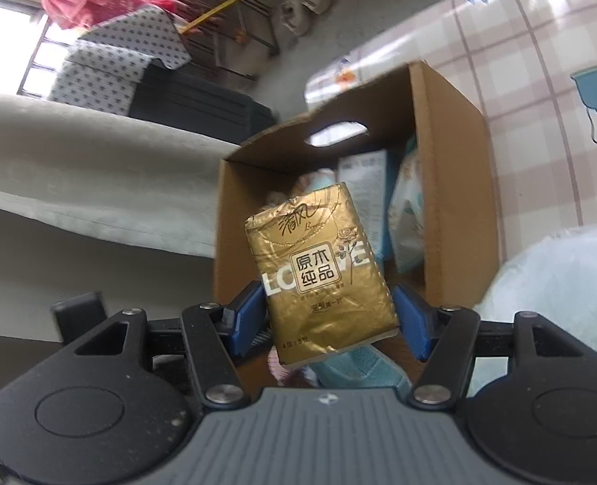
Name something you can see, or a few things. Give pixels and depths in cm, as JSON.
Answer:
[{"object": "checked sheet", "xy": [559, 62], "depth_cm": 20.8}, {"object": "shiny gold tissue pack", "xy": [321, 279], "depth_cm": 12.2}]

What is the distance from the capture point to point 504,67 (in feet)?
0.827

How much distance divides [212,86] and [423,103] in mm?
1038

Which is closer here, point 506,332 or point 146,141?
point 506,332

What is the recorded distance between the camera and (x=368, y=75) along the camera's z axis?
39.1cm

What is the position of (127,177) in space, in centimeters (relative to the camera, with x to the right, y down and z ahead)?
(-38.9, -13.8, 71.7)

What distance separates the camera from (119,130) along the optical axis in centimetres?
72.0

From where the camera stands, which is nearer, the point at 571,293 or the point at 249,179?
the point at 571,293

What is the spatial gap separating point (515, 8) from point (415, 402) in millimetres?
359

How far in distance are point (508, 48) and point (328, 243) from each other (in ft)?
0.929

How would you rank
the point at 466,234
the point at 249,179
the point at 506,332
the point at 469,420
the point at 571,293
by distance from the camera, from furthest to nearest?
the point at 249,179, the point at 466,234, the point at 571,293, the point at 506,332, the point at 469,420

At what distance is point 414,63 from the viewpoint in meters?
0.221

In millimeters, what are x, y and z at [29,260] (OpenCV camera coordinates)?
(-624, 58, 637)

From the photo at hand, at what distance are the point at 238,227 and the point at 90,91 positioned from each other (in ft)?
2.567

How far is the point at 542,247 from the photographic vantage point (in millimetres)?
170

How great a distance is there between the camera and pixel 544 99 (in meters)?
0.225

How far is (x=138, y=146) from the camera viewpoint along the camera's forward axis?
732mm

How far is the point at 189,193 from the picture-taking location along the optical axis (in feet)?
2.637
